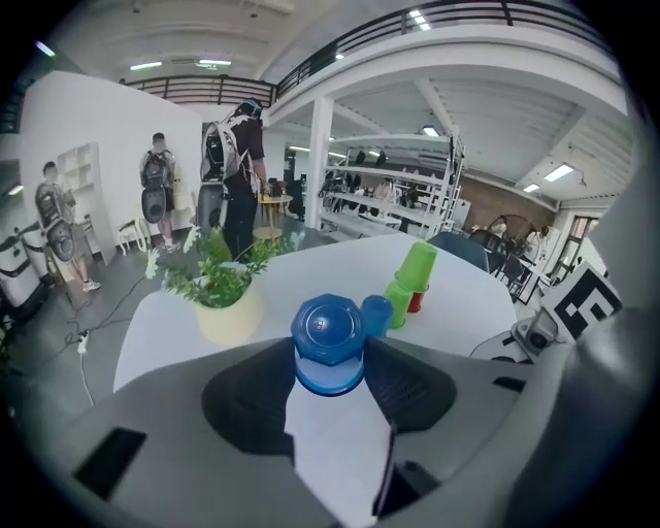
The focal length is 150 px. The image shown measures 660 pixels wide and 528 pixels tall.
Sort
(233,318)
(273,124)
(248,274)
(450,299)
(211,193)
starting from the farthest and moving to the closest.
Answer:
(273,124), (211,193), (450,299), (248,274), (233,318)

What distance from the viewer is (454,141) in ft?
3.400

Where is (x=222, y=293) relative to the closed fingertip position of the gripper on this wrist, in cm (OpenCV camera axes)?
(-15.8, -0.6, 8.5)

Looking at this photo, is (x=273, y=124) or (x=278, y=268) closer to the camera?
(x=278, y=268)

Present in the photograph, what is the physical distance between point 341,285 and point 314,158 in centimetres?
280.4

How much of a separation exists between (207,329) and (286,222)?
342.6cm

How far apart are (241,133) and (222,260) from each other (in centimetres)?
126.5

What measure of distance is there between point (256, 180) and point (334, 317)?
141.6cm

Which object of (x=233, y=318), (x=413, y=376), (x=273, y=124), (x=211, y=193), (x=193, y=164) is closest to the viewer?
(x=413, y=376)

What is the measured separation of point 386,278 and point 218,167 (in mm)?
1343

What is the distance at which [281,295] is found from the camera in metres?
0.336

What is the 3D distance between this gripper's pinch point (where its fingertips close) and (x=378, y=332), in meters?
0.148

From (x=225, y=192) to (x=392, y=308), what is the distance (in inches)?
48.61

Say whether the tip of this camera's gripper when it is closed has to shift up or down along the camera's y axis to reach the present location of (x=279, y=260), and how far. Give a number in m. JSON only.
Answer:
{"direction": "up", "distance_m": 0.051}

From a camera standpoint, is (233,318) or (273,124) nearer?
(233,318)

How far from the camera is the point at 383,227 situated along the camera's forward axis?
2537 millimetres

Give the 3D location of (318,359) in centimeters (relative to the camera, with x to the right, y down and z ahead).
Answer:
(-0.6, 5.9, 8.3)

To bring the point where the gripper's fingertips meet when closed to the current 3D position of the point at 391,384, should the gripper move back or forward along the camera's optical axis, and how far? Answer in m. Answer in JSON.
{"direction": "back", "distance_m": 0.042}

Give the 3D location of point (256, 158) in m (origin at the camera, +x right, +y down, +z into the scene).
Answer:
(-0.564, -0.801, 1.046)

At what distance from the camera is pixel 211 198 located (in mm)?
1002

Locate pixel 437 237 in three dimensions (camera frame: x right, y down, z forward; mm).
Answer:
(652, -131, 815)

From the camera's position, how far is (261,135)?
1.002 metres

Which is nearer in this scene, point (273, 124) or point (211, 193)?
point (211, 193)

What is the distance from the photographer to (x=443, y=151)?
142.3 centimetres

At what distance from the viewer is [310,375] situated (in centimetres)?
8.4

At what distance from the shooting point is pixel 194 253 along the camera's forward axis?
71.42 inches

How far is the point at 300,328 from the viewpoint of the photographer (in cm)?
9.1
